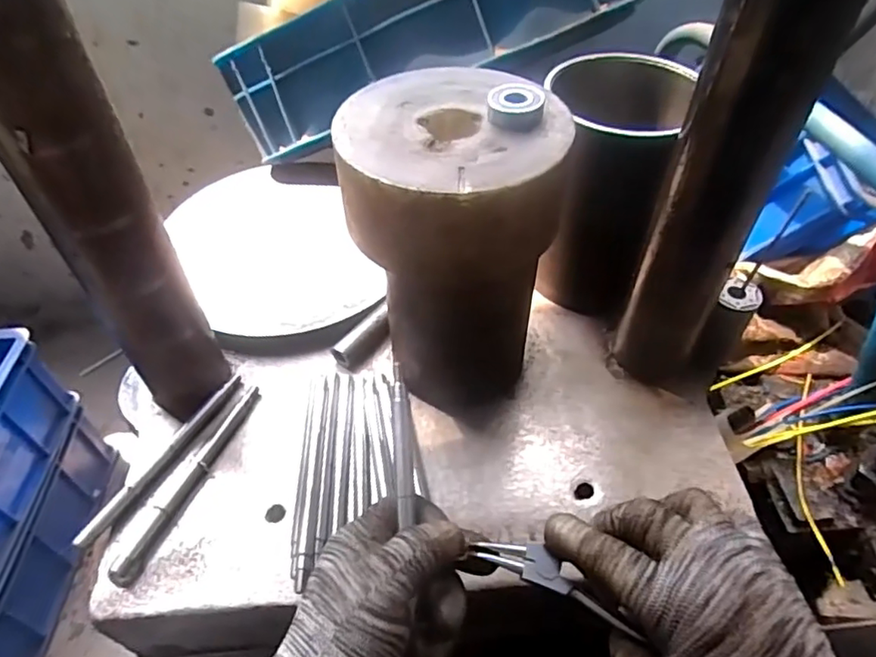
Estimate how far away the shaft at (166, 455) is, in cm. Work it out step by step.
Edge pixels: (241, 379), (77, 548)
Physical size ~ 17.9 cm
Size in pixels = sqrt((241 - 77)**2 + (548 - 379)**2) = 235 px
Focal length ~ 590 px
Distance = focal length * physical size / size in pixels = 590 * 17.9 / 235 = 44.9 cm
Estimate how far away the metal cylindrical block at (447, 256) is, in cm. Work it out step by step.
Edge pixels: (454, 66), (454, 414)
Physical size ~ 25.5 cm
Size in pixels = 414 - 66 = 348 px
Distance = focal length * physical size / size in pixels = 590 * 25.5 / 348 = 43.2 cm
